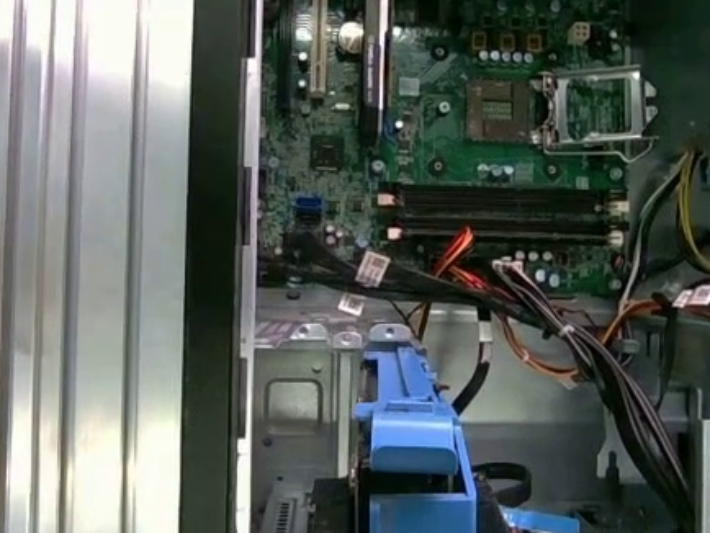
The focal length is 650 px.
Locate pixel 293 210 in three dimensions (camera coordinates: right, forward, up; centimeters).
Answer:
(-3.8, 41.0, 3.6)

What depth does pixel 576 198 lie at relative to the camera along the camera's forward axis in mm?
415

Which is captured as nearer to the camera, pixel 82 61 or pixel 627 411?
pixel 627 411

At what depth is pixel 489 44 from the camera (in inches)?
16.44

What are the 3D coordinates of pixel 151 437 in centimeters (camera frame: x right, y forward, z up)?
(-13.1, 42.2, -11.0)

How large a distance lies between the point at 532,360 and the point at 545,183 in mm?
115

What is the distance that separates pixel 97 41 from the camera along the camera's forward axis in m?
0.426

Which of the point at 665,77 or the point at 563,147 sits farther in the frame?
the point at 563,147

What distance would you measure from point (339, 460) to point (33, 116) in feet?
0.984

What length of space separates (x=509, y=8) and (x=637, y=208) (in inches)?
6.20

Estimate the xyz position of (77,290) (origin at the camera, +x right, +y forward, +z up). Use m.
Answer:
(-0.179, 0.422, -0.015)

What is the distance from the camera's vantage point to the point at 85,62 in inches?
16.74

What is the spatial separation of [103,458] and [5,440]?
0.065m

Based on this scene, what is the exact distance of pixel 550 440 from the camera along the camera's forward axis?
0.435 meters

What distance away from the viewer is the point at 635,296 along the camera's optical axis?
430 millimetres

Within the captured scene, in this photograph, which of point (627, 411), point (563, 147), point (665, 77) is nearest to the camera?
point (627, 411)

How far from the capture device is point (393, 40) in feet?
1.365

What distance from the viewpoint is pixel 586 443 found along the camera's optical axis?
17.16 inches

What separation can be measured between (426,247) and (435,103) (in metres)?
0.094

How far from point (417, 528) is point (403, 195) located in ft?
0.981

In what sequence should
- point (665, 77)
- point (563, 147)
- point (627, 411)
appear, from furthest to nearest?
point (563, 147), point (665, 77), point (627, 411)

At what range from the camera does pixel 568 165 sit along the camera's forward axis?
42.1 cm

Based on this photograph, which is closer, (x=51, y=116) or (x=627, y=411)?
(x=627, y=411)
